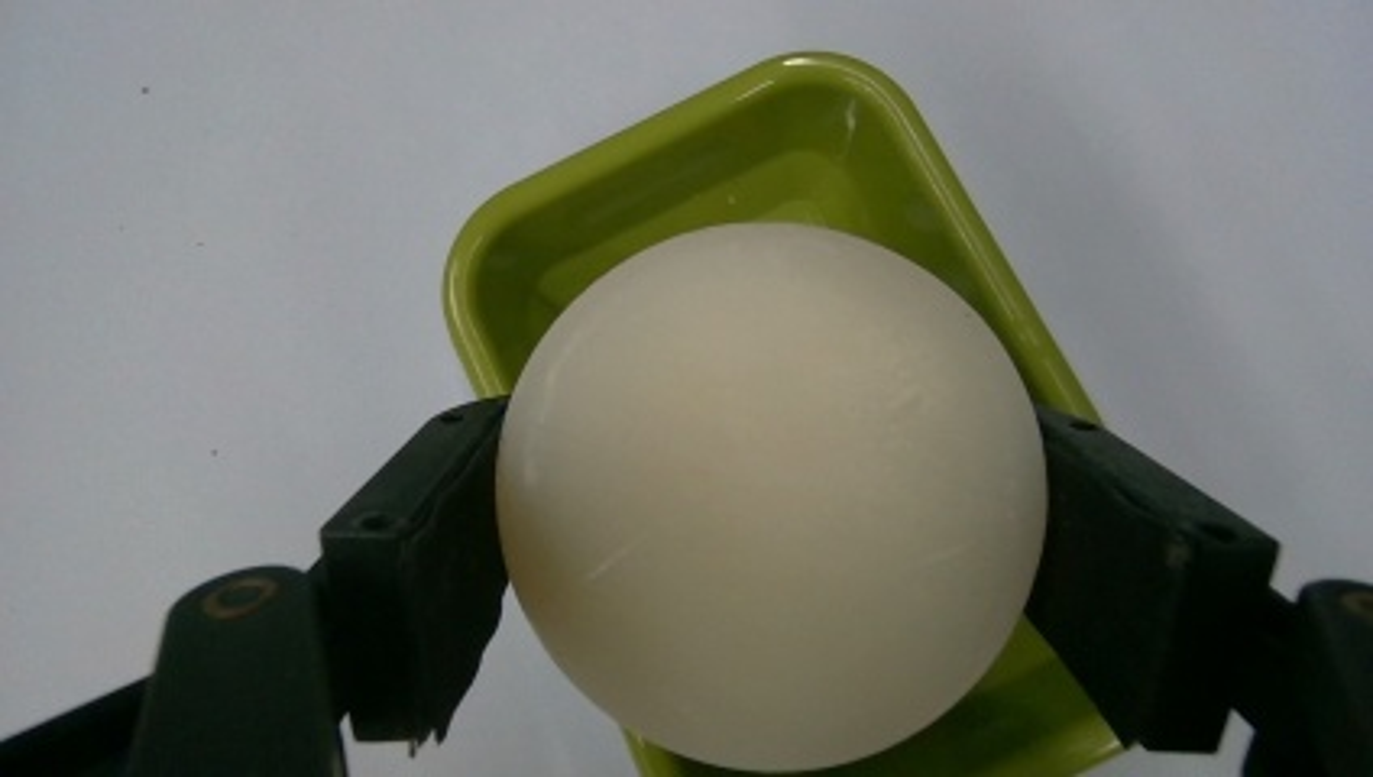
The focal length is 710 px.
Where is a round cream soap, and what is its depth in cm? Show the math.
Pixel: (769, 471)
Opposite edges: (500, 496), (1044, 496)
Size in pixels = 1044 - 500 = 544 px
Real size: about 6.3 cm
Distance from the camera = focal length * real size / size in pixels = 710 * 6.3 / 544 = 8.2 cm
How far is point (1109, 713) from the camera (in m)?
0.076
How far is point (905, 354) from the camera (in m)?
0.076
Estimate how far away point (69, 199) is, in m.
0.177
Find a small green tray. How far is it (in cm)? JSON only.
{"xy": [798, 144], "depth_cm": 13.8}
